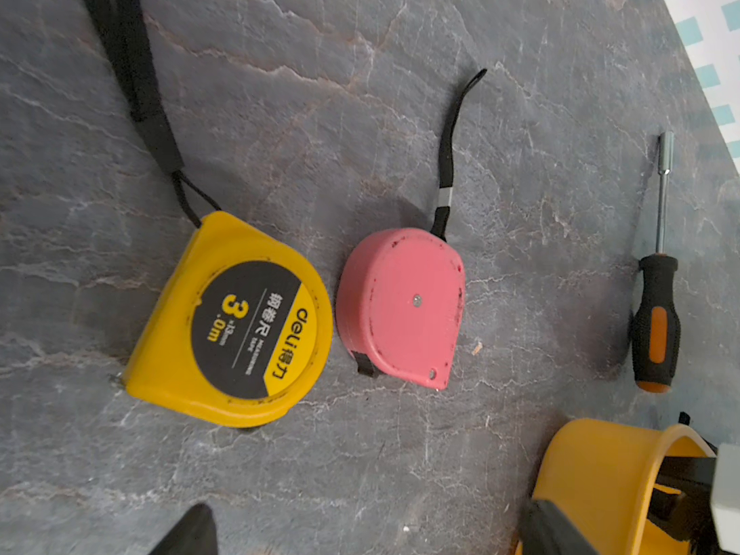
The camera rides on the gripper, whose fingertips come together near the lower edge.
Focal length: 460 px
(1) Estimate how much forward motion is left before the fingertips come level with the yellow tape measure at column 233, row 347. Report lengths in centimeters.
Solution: 4.9 cm.
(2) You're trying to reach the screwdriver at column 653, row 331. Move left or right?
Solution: Right.
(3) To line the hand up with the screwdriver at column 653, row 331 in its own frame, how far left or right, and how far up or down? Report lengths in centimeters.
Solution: Right 21.1 cm / down 9.7 cm.
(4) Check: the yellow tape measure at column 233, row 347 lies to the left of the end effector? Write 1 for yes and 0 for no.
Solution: 1
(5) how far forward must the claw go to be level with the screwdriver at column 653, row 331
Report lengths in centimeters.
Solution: 21.8 cm.
